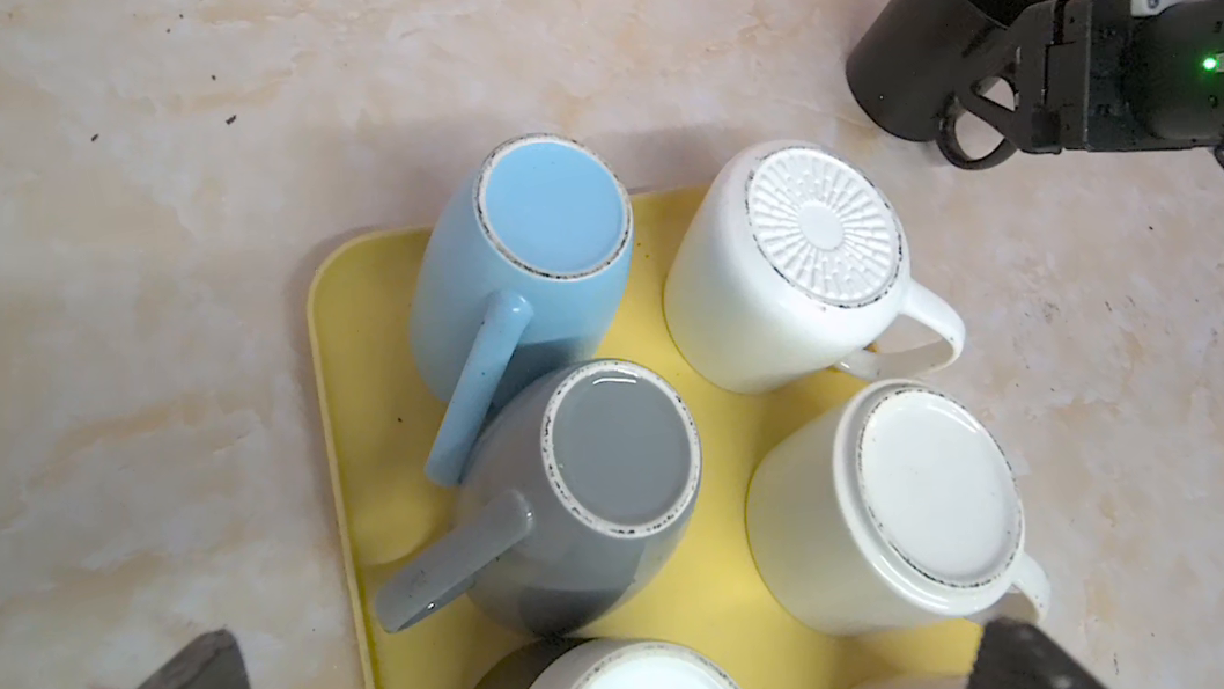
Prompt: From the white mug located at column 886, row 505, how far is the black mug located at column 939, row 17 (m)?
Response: 0.277 m

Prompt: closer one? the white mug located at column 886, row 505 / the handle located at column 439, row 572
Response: the handle

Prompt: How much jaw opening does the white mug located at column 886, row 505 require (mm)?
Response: 107 mm

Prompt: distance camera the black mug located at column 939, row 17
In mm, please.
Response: 444 mm

